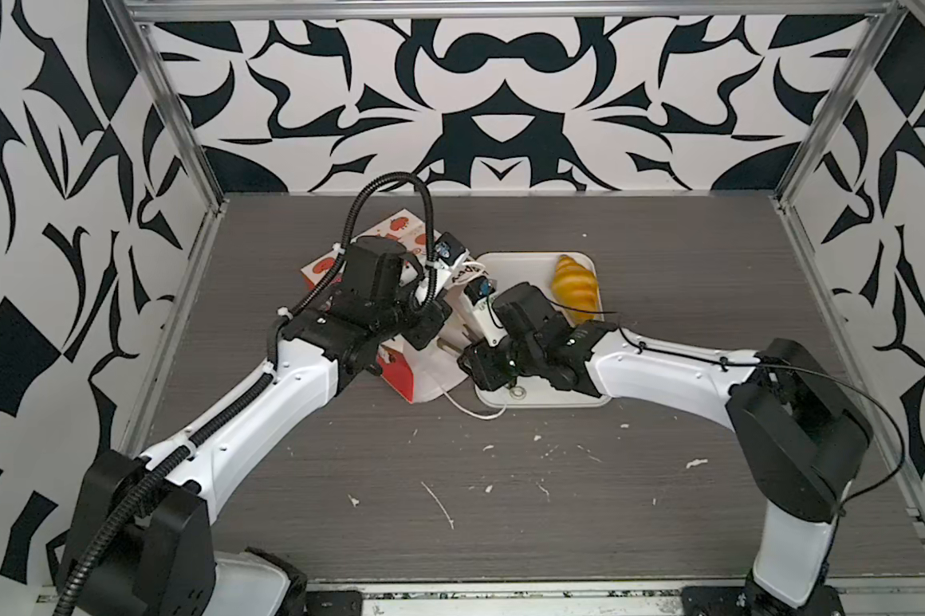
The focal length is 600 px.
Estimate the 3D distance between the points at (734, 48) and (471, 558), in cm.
90.7
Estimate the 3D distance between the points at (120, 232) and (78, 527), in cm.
65.1
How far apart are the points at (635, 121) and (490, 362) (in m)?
0.61
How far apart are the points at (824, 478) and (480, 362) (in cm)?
42.3
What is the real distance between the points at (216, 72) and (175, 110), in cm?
11.1
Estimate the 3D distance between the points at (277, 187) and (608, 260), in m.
0.70
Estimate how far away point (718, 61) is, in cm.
104.2
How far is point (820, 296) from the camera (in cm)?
112.8
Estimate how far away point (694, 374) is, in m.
0.55
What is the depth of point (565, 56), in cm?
104.9
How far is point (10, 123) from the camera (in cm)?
74.0
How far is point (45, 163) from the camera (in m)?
0.80
